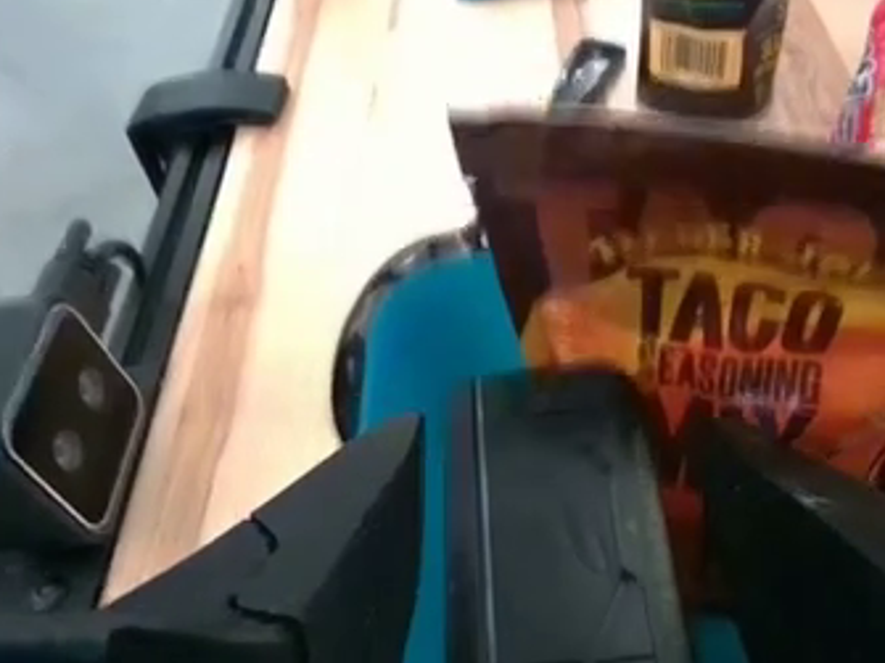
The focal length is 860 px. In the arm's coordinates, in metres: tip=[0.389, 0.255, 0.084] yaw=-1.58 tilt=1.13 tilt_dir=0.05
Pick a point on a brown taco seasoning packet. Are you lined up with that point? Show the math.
Brown taco seasoning packet: at (772, 273)
Where the gripper would land if lowered vertically: (577, 493)
Offset right in the image ≈ 0.030 m
Offset up in the image ≈ 0.024 m
Image right, in the arm's axes = (cos(yaw), sin(yaw)) = (cos(-1.58), sin(-1.58)) = (-0.009, -1.000)
Image up, in the arm's axes = (-sin(yaw), cos(yaw)) = (1.000, -0.009)
Move = offset right · image right + offset up · image up = 0.030 · (-0.009, -1.000) + 0.024 · (1.000, -0.009) = (0.024, -0.030) m
Target = tip + move = (0.389, 0.255) + (0.024, -0.030) = (0.413, 0.225) m
Length of the move = √(0.024² + (-0.030)²) = 0.038 m
Lined up (within 0.02 m)? 0.038 ≥ 0.02, so no
